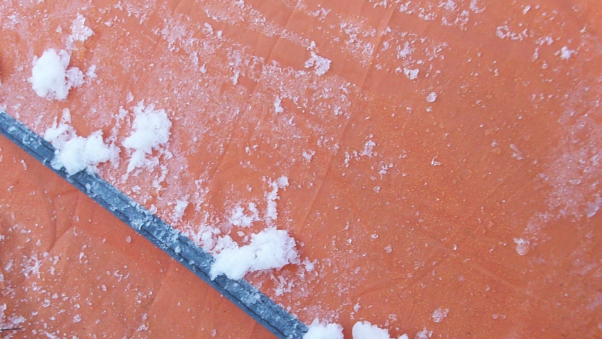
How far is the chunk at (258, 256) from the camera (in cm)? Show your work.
Edges: (211, 267), (295, 243)
True size ≈ 6.9 cm
Apparent size = √((295 - 211)² + (267 - 243)²) = 87 px
Focal length ≈ 1120 px
Distance from the camera = focal length × true size / apparent size = 1120 × 6.9 / 87 = 88.8 cm
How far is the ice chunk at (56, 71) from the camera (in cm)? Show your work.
Edges: (30, 78), (83, 78)
True size ≈ 4.7 cm
Apparent size = 83 - 30 = 53 px
Distance from the camera = focal length × true size / apparent size = 1120 × 4.7 / 53 = 99.3 cm
